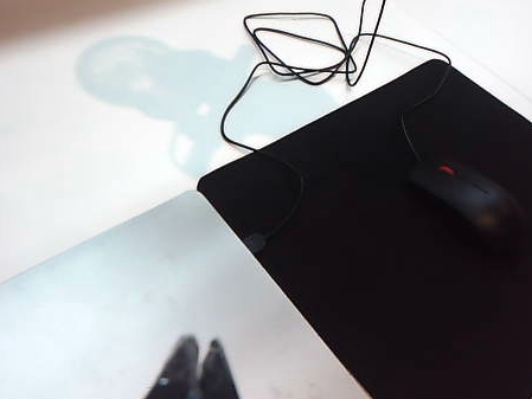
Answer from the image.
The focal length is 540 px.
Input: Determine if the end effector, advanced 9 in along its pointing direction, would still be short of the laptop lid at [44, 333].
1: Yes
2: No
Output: 2: No
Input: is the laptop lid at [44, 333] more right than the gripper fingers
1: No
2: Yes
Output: 1: No
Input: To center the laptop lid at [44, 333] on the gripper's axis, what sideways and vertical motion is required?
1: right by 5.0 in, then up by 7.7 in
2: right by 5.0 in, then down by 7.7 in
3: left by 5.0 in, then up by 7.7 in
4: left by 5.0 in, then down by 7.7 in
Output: 4: left by 5.0 in, then down by 7.7 in
